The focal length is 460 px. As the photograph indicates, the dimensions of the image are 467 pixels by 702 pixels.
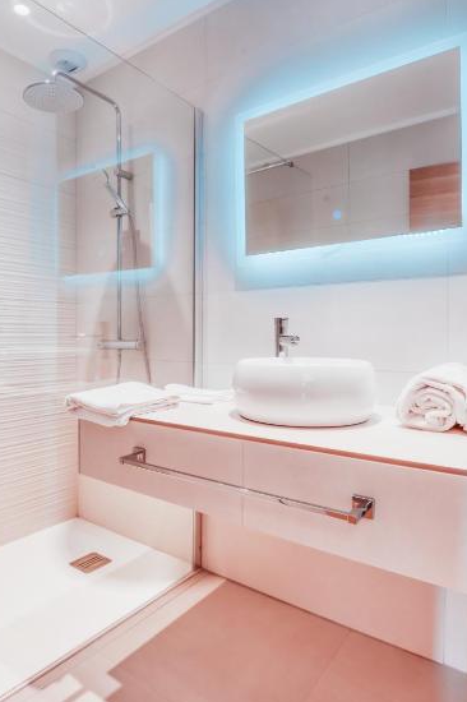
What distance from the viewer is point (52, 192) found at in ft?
6.17

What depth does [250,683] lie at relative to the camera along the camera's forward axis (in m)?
1.37

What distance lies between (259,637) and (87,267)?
59.0 inches

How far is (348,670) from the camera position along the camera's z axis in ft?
4.67

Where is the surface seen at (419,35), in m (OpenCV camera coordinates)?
(0.57, -0.97, 1.40)

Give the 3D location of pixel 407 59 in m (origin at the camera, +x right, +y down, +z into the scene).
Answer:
(0.54, -0.91, 1.41)

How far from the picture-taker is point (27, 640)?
148cm

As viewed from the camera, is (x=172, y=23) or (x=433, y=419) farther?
(x=172, y=23)

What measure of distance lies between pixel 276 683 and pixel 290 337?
98 centimetres

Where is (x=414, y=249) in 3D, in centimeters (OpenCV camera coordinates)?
(55, -32, 144)

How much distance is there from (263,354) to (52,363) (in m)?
0.89

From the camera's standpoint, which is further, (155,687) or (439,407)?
(155,687)

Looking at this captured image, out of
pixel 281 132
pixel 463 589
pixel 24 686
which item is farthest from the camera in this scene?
pixel 281 132

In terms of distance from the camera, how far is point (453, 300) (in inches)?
54.4

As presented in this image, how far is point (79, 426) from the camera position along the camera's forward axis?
1466 mm

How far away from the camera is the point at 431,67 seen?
4.53ft

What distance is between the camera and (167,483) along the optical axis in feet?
4.04

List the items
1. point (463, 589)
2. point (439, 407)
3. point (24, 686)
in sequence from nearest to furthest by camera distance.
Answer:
point (463, 589), point (439, 407), point (24, 686)

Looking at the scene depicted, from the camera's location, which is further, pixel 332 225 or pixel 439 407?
pixel 332 225

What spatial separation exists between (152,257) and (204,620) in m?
1.38

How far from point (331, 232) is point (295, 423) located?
756 millimetres

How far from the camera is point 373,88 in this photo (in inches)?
58.4

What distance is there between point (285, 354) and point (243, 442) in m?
0.45
